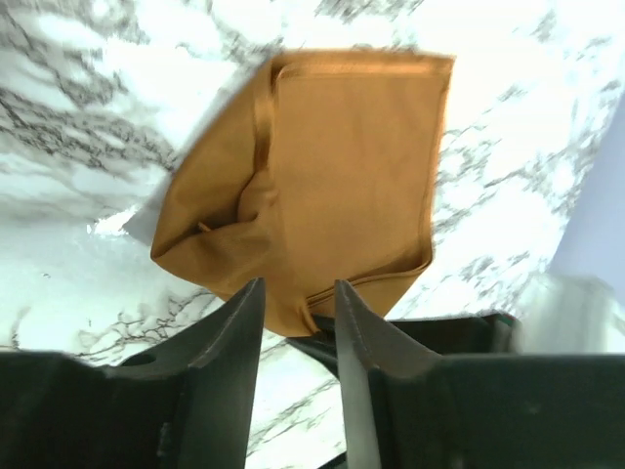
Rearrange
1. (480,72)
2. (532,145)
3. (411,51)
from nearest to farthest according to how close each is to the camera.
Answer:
(411,51), (480,72), (532,145)

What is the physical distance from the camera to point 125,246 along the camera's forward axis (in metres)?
0.18

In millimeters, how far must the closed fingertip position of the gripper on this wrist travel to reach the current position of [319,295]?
130

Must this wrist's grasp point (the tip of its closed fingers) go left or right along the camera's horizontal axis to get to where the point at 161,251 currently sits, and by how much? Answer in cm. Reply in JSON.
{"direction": "left", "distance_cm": 6.8}

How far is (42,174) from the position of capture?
144 mm

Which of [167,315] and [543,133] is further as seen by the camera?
[543,133]

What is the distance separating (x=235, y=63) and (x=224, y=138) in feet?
0.11

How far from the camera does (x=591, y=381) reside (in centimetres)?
3.2

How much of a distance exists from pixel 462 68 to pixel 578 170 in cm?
45.1

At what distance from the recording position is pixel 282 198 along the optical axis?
0.23 m

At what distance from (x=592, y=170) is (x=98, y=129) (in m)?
0.80

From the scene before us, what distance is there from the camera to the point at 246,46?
179mm

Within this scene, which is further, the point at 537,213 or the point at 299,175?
the point at 537,213

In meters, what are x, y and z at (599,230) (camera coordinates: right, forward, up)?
(0.515, 0.686, 0.016)

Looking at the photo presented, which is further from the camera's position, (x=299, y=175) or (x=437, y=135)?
(x=437, y=135)

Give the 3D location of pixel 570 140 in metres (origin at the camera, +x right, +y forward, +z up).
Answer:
(0.367, 0.542, 0.142)

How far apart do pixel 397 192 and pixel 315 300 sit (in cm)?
10.7

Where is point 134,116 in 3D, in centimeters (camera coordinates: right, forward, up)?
(-7.5, 15.8, 5.1)

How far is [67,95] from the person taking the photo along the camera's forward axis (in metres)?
0.14

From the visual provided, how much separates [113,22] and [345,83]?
12.7 cm

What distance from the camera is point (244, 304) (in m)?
0.14

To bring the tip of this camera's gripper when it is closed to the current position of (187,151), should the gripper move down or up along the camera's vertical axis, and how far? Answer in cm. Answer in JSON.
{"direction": "up", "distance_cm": 6.0}

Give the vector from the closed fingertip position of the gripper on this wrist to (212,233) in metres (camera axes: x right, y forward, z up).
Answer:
(-0.045, 0.044, 0.022)

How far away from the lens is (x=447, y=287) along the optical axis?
436mm

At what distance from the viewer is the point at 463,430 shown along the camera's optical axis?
47 millimetres

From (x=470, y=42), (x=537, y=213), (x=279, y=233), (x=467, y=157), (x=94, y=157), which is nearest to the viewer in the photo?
(x=94, y=157)
